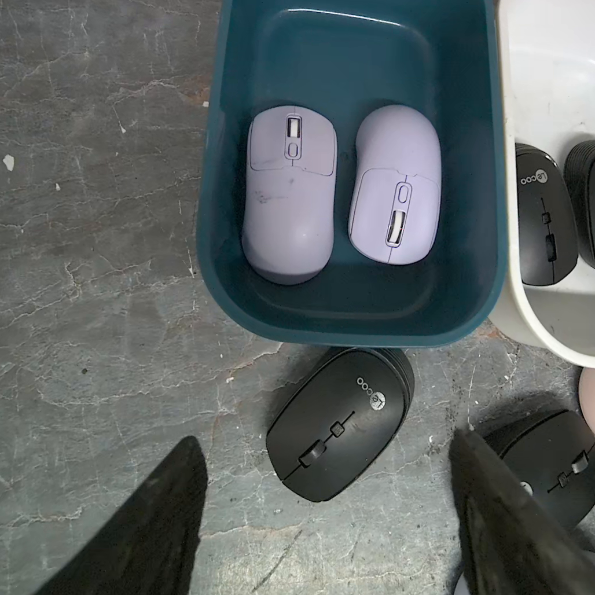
Question: Measure the sideways offset of the teal bin at pixel (352, 33) from the jaws. (in inches) Digits only. Count right as positive.
Answer: 0.7

Question: What is the depth gap between the gripper fingertips and the teal bin at pixel (352, 33), along the approach direction only (inches)? Digits only.
Answer: 10.8

